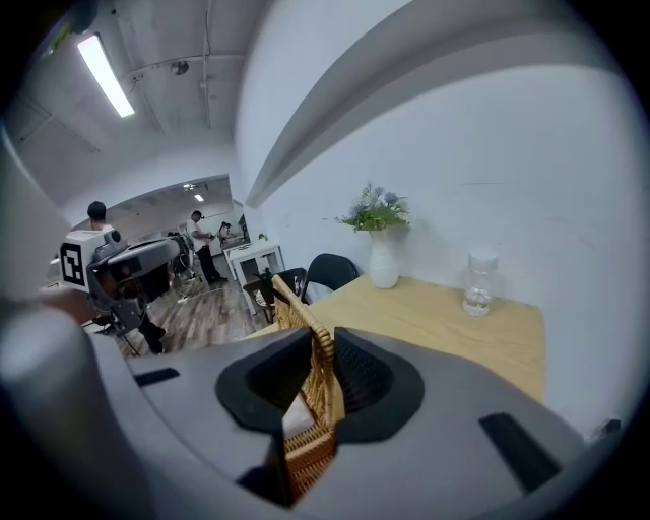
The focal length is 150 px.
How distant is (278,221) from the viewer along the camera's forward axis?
1.594 metres

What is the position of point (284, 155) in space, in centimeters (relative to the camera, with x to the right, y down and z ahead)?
(-28.6, -72.0, 97.8)

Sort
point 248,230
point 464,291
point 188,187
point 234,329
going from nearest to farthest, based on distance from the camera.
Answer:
point 464,291
point 234,329
point 248,230
point 188,187

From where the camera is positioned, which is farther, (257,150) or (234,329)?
(234,329)

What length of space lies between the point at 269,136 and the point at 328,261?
87.2cm

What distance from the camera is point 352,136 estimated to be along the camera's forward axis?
0.521m

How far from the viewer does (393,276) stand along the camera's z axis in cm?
48.4

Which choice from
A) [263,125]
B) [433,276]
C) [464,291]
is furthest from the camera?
[263,125]

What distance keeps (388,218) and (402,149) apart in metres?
0.234

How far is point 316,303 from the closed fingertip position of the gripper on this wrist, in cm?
43.0

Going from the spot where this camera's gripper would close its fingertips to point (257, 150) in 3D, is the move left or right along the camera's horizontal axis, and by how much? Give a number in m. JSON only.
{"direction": "left", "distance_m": 0.561}

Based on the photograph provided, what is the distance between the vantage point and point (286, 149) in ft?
2.900

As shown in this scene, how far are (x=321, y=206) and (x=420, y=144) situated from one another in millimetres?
591

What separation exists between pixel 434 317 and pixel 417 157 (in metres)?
0.440

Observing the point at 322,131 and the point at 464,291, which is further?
the point at 322,131

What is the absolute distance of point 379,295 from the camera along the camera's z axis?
476 mm

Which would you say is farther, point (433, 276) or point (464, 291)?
point (433, 276)

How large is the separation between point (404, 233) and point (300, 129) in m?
0.730

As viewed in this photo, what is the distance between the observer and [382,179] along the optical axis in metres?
0.489

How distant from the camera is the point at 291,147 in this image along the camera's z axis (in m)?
0.873

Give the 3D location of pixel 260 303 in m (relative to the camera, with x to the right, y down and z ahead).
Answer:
(-0.558, 0.416, 1.248)

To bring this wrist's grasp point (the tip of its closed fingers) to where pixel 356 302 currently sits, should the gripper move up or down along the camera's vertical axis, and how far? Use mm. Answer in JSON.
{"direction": "down", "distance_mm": 96}

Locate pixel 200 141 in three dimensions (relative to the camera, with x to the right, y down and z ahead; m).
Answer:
(-2.344, -2.156, 2.017)

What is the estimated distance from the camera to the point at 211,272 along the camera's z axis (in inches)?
123.28

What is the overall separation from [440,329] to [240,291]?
2838mm

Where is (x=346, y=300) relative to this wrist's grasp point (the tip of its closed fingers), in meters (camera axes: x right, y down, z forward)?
(0.081, 0.096, 0.390)

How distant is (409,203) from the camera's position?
43.7 centimetres
